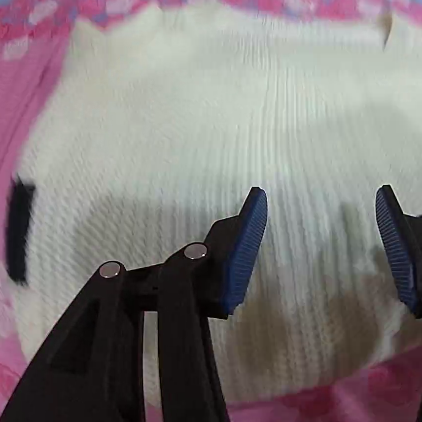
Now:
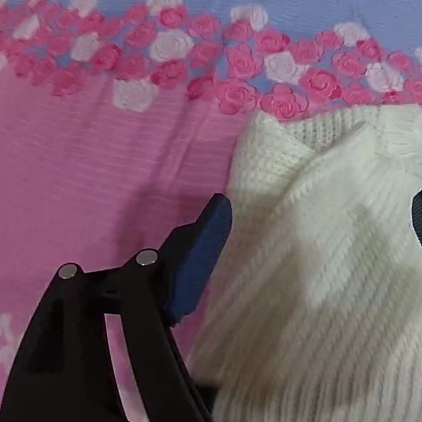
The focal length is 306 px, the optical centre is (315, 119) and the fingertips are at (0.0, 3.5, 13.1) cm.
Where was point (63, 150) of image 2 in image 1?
out of view
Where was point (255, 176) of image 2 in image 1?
[73, 70]
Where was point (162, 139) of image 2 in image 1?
[31, 69]
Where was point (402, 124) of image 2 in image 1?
[203, 17]
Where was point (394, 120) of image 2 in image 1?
[195, 16]
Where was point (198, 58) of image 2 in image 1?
[60, 13]
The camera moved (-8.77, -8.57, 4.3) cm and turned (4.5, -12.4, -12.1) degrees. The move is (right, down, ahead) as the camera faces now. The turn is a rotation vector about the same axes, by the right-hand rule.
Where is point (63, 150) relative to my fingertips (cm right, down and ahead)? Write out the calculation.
Match in image 1: out of view, so can't triangulate
Depth by eye ≈ 15.3 cm
Right of the camera ≈ -17.0 cm
Down from the camera ≈ 2.1 cm
From the fingertips = (right, down, depth) - fingertips = (-17.0, 2.1, 15.3) - (0.0, 3.5, 13.1) = (-17.0, -1.4, 2.2) cm
If I closed now, would that point be between the fingertips? no
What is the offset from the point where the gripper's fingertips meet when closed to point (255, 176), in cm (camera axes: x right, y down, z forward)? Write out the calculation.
Match in image 1: (73, 70)
Lens distortion: too large to triangulate
Depth by eye ≈ 14.5 cm
Right of the camera ≈ -3.0 cm
Down from the camera ≈ 2.8 cm
From the fingertips = (right, down, depth) - fingertips = (-3.0, 2.8, 14.5) - (0.0, 3.5, 13.1) = (-3.0, -0.7, 1.4) cm
If I closed now, would that point be between the fingertips? no
